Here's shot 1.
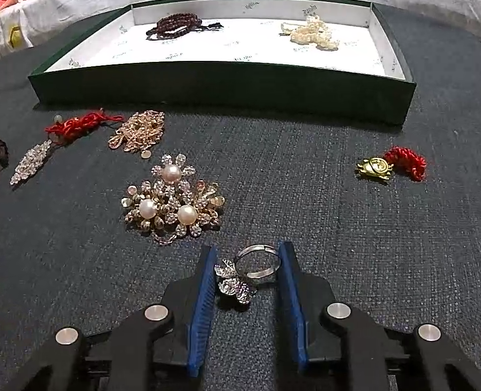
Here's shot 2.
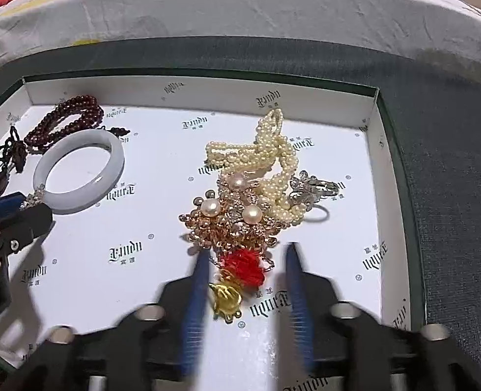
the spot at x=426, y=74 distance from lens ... 30 centimetres
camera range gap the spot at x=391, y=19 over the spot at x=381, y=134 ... 14 centimetres
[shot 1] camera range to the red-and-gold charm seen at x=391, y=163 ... 16 centimetres
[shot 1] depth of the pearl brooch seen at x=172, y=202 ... 14 centimetres
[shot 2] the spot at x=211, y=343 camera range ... 12 centimetres
